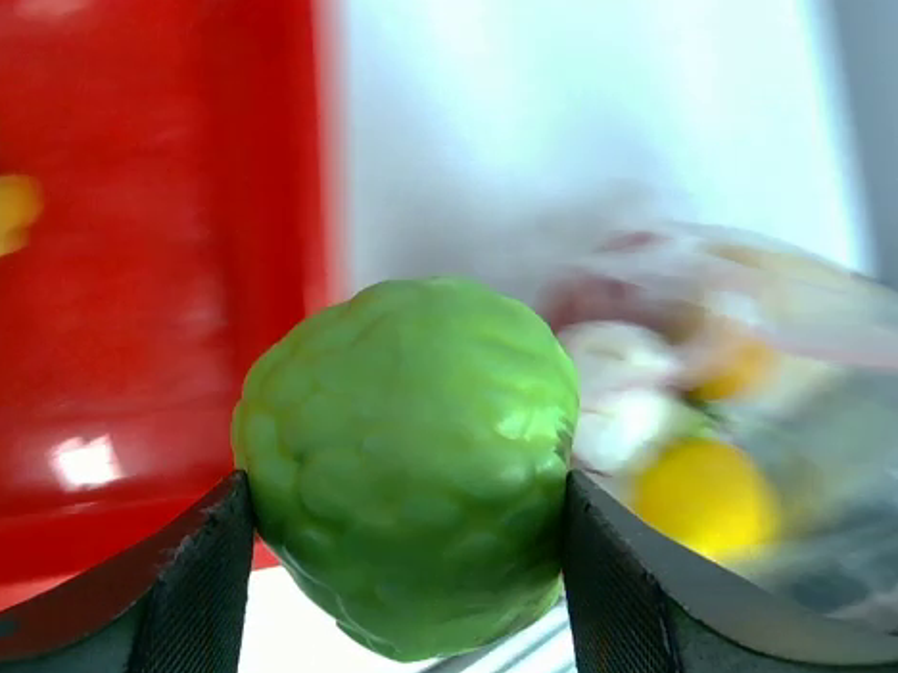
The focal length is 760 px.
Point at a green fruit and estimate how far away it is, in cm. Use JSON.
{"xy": [405, 424], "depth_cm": 11.7}
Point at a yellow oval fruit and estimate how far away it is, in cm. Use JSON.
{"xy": [705, 495], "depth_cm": 33.5}
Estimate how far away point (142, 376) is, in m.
0.36
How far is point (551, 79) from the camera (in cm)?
47.8
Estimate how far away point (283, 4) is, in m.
0.33
